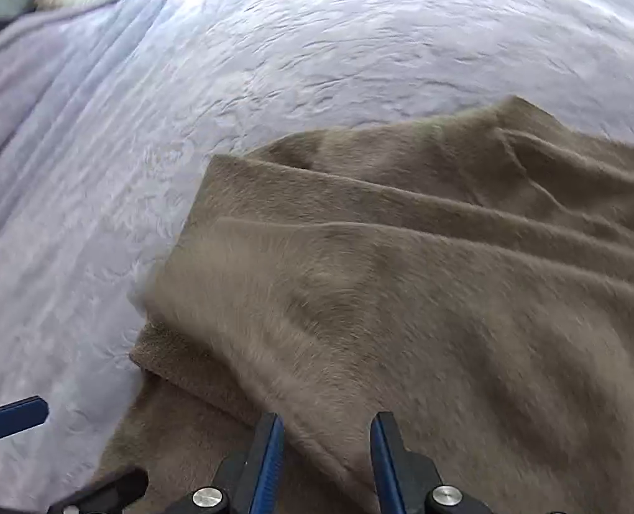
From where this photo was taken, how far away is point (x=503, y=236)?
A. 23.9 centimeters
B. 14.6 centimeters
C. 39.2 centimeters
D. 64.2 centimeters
B

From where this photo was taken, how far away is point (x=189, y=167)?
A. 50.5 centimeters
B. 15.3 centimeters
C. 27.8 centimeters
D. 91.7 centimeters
C

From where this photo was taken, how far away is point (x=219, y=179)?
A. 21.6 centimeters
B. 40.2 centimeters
A

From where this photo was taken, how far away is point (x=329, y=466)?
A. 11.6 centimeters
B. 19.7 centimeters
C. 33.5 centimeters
A

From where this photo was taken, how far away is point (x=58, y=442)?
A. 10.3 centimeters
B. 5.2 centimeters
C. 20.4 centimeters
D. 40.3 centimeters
C

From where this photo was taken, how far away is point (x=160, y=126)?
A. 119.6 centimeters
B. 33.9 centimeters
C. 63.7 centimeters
B

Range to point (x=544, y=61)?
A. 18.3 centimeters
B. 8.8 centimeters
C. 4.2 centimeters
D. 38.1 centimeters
A

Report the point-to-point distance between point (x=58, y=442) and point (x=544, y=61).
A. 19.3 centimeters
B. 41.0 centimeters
B

